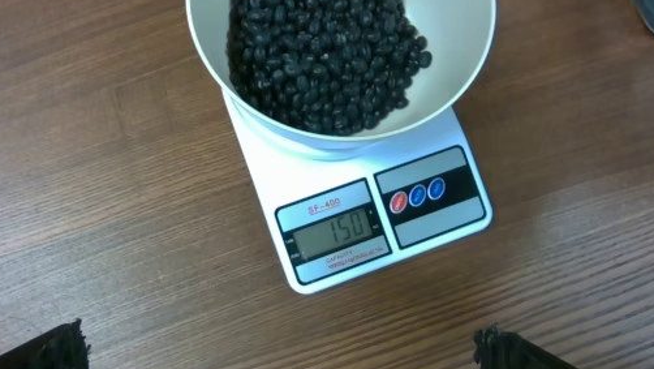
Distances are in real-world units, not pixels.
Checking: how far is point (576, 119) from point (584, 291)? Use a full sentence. The Euclidean distance from point (576, 119) to point (584, 291) measures 0.132 metres.
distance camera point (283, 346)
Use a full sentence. From the lens, point (283, 346) is about 0.287 metres away.
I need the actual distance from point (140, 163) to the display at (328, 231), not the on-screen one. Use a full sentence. distance from point (140, 163) to the display at (328, 231) is roughly 0.148 metres
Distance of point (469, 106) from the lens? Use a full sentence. Point (469, 106) sits 0.341 metres from the camera.
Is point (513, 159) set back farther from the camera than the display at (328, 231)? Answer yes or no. yes
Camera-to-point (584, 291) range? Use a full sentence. From the viewpoint of this photo, point (584, 291) is 0.319 metres away.
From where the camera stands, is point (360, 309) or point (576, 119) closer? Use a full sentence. Of point (360, 309) and point (576, 119), the one in front from the camera's view is point (360, 309).
